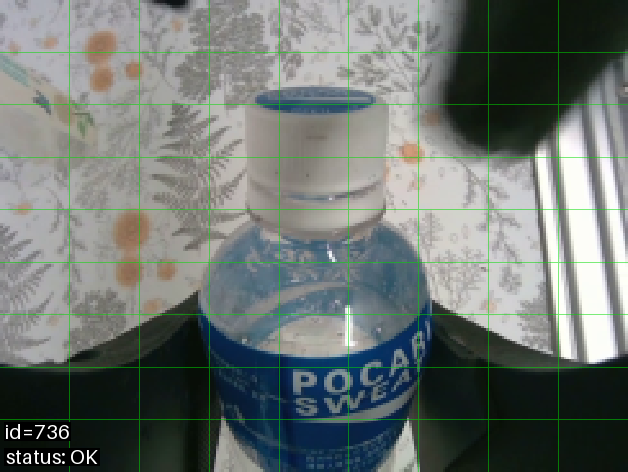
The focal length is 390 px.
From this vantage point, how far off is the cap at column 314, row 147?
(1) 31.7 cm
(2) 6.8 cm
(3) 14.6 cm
2
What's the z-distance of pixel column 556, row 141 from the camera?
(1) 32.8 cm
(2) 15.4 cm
1
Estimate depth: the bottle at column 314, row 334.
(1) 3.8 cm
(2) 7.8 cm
2
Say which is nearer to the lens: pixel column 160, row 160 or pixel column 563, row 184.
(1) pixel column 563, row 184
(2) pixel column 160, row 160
1
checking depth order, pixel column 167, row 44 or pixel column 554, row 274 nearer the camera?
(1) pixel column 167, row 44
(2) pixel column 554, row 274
2
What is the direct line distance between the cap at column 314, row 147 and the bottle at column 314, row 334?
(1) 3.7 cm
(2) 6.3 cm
1
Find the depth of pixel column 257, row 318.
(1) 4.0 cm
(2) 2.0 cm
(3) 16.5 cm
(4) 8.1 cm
4
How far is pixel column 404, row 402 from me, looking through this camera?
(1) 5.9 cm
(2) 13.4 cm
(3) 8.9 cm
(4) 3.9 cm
3
